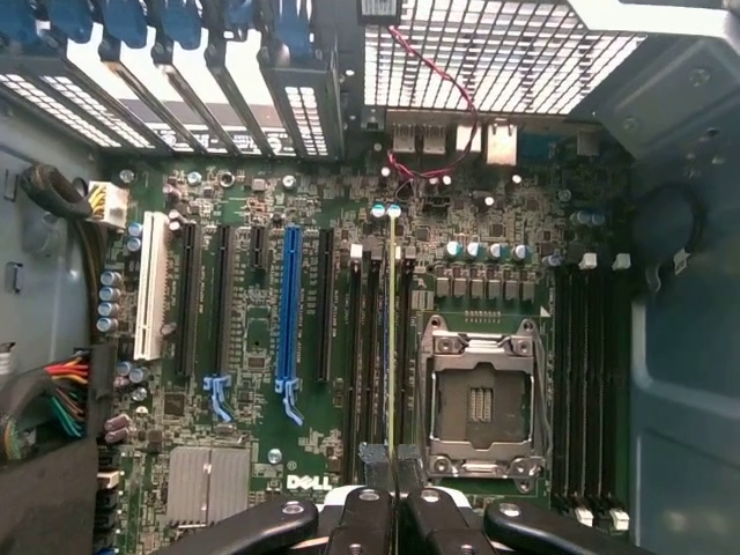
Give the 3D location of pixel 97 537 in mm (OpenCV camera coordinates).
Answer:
(-156, 146, 259)

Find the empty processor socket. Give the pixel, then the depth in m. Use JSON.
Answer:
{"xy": [479, 398], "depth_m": 0.273}

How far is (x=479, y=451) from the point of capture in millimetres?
268

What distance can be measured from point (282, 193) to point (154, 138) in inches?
3.07

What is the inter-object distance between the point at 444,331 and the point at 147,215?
0.189 meters

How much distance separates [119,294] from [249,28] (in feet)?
0.592

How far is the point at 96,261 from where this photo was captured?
0.894 ft

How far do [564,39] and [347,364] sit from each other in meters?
0.197

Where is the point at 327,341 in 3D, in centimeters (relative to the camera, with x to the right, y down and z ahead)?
(-2.5, 3.5, 27.2)

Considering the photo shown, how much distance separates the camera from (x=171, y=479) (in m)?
0.260

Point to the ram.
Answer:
[391,337]

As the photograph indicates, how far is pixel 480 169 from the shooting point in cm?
27.7

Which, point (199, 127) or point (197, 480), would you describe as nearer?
point (199, 127)

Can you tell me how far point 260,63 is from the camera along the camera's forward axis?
0.572ft

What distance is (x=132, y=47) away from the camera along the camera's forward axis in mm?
172

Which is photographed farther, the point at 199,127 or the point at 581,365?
the point at 581,365

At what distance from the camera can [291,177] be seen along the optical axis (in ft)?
0.926

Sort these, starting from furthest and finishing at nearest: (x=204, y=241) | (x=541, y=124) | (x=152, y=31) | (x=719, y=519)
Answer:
(x=204, y=241) → (x=541, y=124) → (x=719, y=519) → (x=152, y=31)

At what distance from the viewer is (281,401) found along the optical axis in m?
0.273
